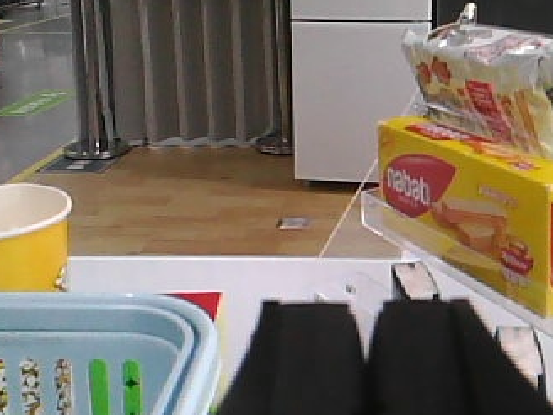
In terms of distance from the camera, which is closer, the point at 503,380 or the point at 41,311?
the point at 503,380

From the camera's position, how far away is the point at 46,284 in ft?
2.170

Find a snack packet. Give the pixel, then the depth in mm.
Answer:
(499, 88), 561 mm

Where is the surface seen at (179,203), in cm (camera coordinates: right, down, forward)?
(-39.9, -2.0, 349.9)

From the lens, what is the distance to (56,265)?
0.669 m

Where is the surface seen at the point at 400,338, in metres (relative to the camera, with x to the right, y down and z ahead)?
(0.016, 0.017, 0.108)

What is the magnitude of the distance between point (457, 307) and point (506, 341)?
15.67 inches

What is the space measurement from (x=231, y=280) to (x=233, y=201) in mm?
2549

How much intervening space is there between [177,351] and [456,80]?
0.947 ft

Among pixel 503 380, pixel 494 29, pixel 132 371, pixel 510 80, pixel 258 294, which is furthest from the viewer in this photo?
pixel 258 294

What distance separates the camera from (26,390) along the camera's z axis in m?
0.500

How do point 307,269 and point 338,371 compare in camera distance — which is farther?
point 307,269

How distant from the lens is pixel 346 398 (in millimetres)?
95

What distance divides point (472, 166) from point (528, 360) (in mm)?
144

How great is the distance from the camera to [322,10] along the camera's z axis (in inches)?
132.08

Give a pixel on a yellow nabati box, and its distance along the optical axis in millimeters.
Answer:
(489, 206), 548 millimeters

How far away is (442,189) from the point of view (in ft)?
1.946

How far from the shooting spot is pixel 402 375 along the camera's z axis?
0.329 ft

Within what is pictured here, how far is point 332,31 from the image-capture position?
3.358 m
